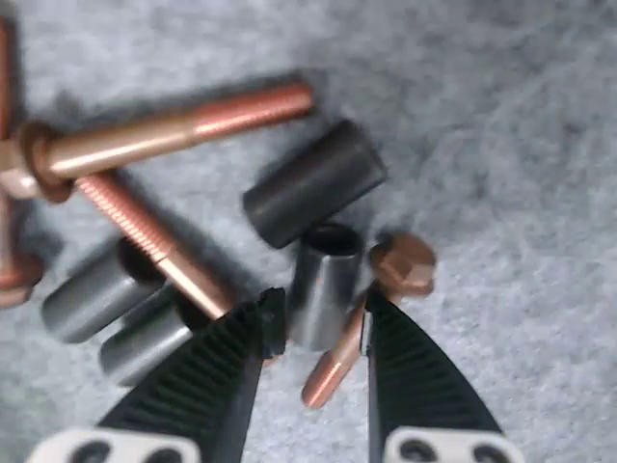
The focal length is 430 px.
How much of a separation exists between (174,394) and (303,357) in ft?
0.24

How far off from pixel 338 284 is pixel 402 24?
67 mm

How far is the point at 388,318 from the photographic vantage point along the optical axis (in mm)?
115

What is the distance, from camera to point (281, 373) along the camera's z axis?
158mm

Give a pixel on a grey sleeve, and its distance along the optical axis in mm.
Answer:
(323,284), 119 mm

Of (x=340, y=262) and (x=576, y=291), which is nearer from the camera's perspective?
(x=340, y=262)

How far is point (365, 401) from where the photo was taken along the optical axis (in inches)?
6.51

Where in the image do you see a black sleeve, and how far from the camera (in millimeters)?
[313,193], 106 millimeters

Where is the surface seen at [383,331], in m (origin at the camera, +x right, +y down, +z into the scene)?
(0.016, 0.025, 0.109)

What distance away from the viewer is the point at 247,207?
4.24 inches

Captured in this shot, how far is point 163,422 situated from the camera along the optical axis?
0.264ft

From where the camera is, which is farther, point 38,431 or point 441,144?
point 38,431

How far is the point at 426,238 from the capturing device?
0.429 ft

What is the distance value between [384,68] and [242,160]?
44 millimetres

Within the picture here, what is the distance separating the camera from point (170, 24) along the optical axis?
0.338 ft

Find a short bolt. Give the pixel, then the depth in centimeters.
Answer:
[402,263], 11.8 centimeters

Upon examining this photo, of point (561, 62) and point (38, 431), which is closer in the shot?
point (561, 62)

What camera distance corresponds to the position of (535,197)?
124 mm

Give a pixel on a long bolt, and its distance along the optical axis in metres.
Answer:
[174,130], 0.105 metres

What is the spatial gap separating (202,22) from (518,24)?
74 mm

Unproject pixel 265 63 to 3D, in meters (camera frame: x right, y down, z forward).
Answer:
(-0.013, -0.041, 0.107)
